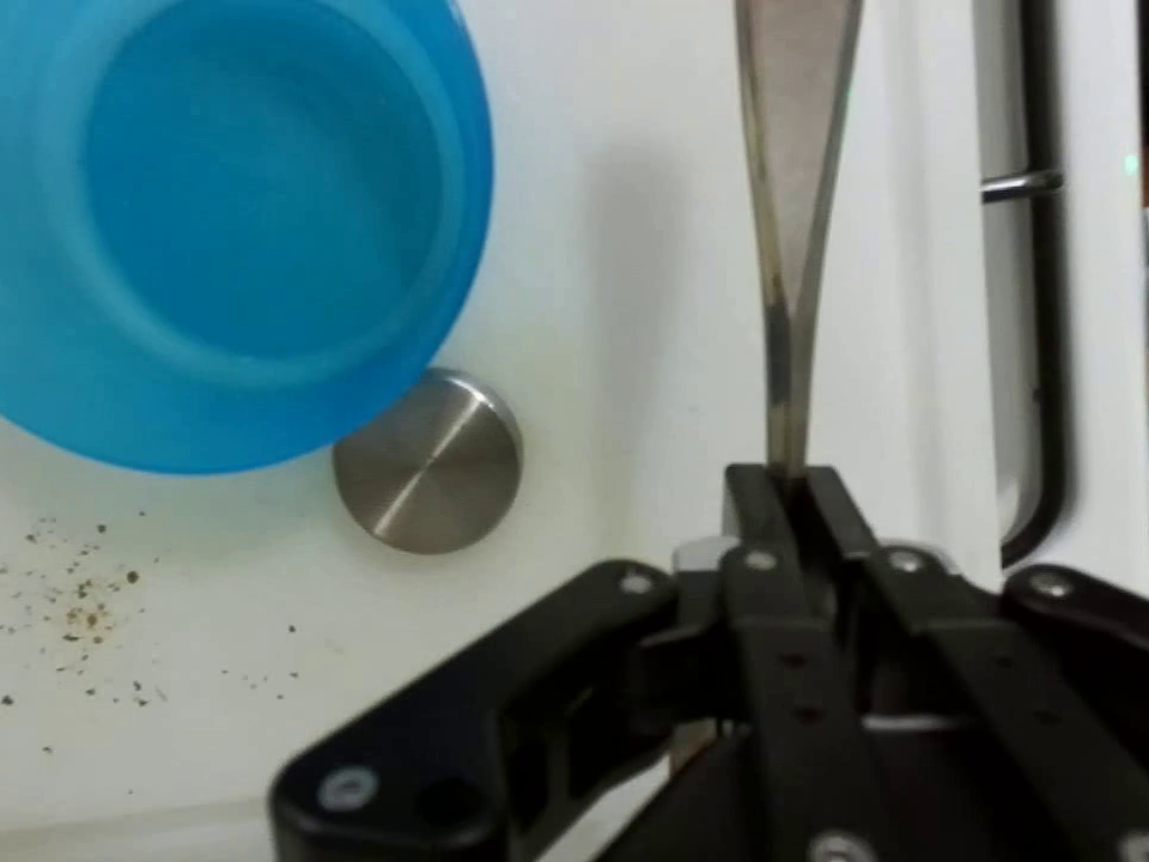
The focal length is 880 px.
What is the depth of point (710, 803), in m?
0.085
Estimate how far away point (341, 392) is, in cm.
21.1
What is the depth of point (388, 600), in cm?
22.9
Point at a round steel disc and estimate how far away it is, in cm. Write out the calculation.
Pixel: (429, 465)
Edges: (363, 528), (509, 410)
Size in the image = √((509 - 363)² + (528 - 410)²) = 188 px
Physical size ≈ 4.5 cm
Depth = focal length · physical size / size in the image = 880 · 4.5 / 188 = 21.1 cm
